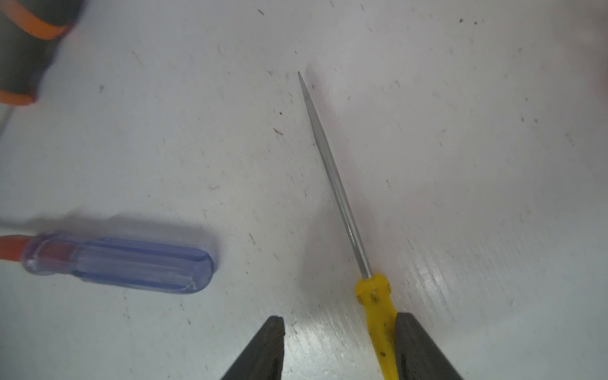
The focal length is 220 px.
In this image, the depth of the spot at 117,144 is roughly 12.5 centimetres.
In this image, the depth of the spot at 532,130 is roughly 9.0 centimetres.
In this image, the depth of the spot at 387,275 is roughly 10.2 centimetres.
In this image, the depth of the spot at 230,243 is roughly 11.6 centimetres.
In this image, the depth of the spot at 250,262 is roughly 11.4 centimetres.
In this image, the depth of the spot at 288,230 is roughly 11.0 centimetres.
